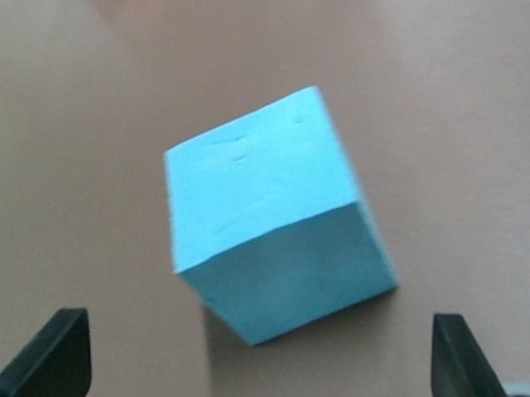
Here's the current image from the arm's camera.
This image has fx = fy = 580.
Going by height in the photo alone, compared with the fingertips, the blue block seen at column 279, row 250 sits higher.
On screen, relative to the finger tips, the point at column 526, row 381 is lower.
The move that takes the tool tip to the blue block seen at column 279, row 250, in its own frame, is 0cm to the right, 1cm up and 3cm forward.
